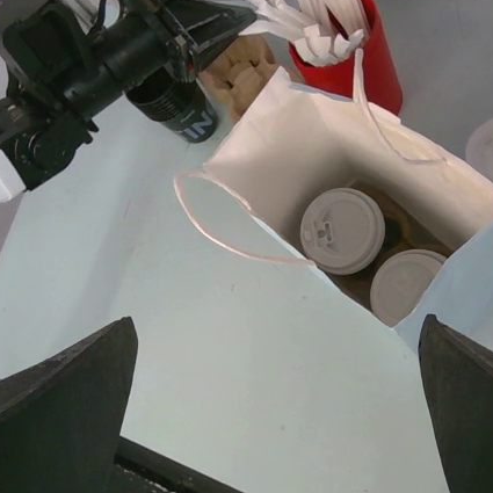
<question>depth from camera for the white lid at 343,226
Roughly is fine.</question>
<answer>52 cm.</answer>
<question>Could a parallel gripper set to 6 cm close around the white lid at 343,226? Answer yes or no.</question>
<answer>No.</answer>
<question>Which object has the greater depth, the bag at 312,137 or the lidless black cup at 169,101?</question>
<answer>The lidless black cup.</answer>
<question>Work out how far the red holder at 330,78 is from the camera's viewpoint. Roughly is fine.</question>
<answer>56 cm.</answer>
